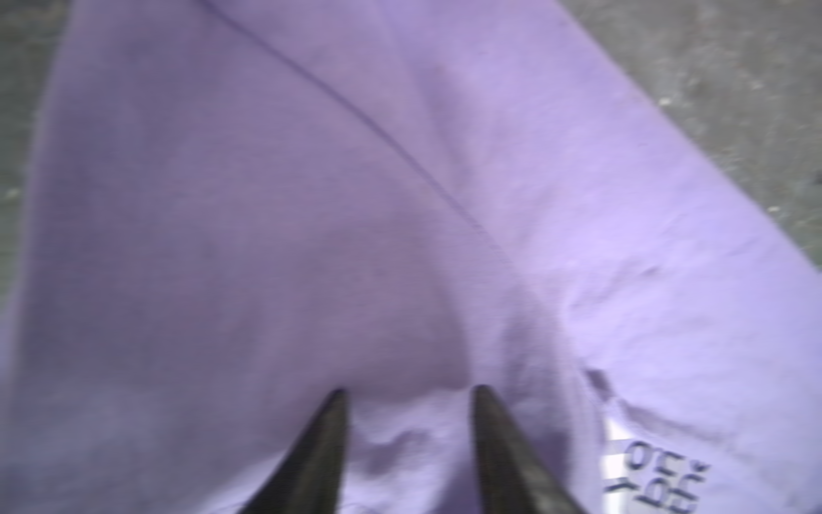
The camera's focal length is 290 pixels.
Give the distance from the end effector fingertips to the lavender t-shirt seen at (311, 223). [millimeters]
66mm

